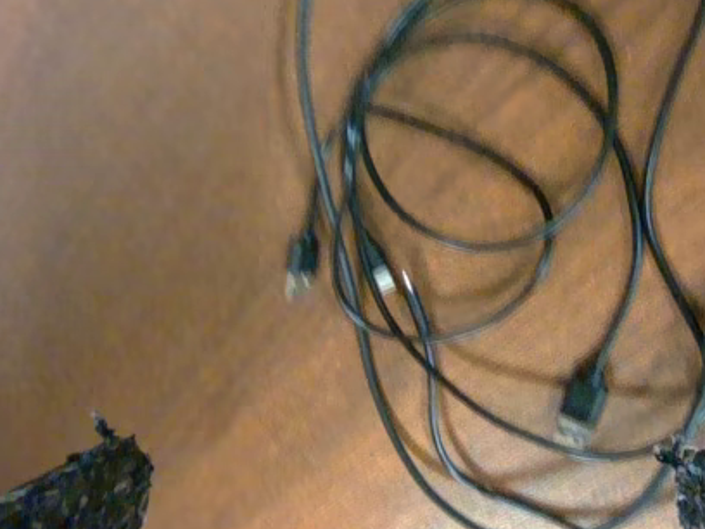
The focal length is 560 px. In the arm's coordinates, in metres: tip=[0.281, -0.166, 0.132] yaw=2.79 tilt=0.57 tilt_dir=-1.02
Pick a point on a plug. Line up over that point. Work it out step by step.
Plug: pixel (584, 393)
Spot straight below the gripper: (583, 330)
Offset right in the picture ≈ 0.003 m
Offset up in the picture ≈ -0.023 m
Picture right, in the arm's axes = (cos(yaw), sin(yaw)) = (cos(2.79), sin(2.79)) = (-0.939, 0.344)
Picture up, in the arm's axes = (-sin(yaw), cos(yaw)) = (-0.344, -0.939)
Move = offset right · picture right + offset up · picture up = 0.003 · (-0.939, 0.344) + (-0.023) · (-0.344, -0.939) = (0.005, 0.023) m
New position = tip + move = (0.281, -0.166) + (0.005, 0.023) = (0.286, -0.143) m
Length of the move = √(0.005² + 0.023²) = 0.024 m
Already lined up (within 0.02 m)? 0.024 ≥ 0.02, so no
